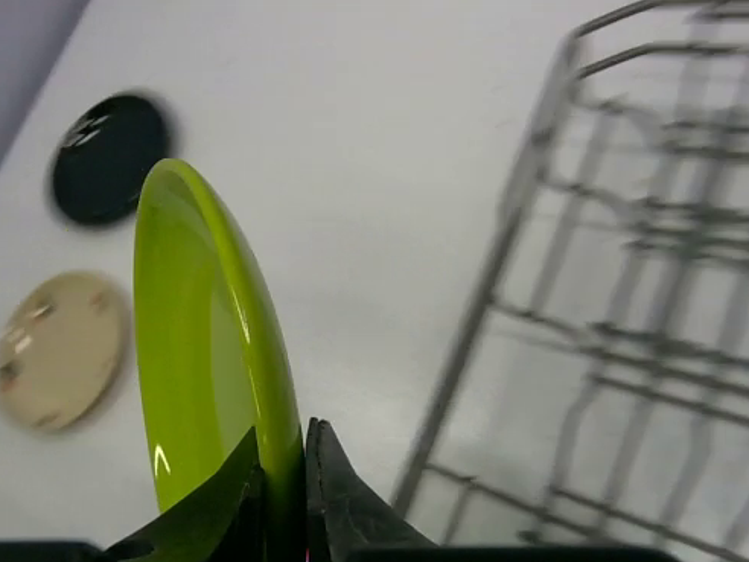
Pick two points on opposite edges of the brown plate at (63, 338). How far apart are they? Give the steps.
Real size: about 14.4 cm
Opposite edges: (24, 423), (98, 276)
Size in pixels = sqrt((98 - 24)^2 + (423 - 276)^2) = 165 px
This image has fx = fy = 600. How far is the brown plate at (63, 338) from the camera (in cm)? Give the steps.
Distance = focal length * real size / size in pixels = 600 * 14.4 / 165 = 52.4 cm
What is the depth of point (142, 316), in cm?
22.7
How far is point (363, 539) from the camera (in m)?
0.08
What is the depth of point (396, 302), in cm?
42.5
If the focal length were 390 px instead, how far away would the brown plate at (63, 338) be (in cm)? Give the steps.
Distance = focal length * real size / size in pixels = 390 * 14.4 / 165 = 34.0 cm
